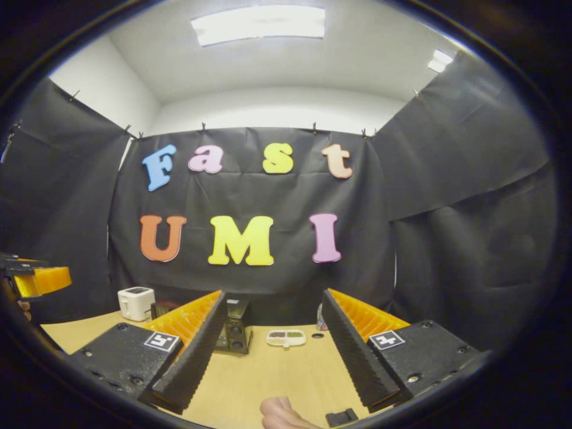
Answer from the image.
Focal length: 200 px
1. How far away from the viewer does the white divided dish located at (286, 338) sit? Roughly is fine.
About 0.7 m.
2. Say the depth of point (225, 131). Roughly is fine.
About 1.3 m.
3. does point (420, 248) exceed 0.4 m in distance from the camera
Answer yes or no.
Yes.
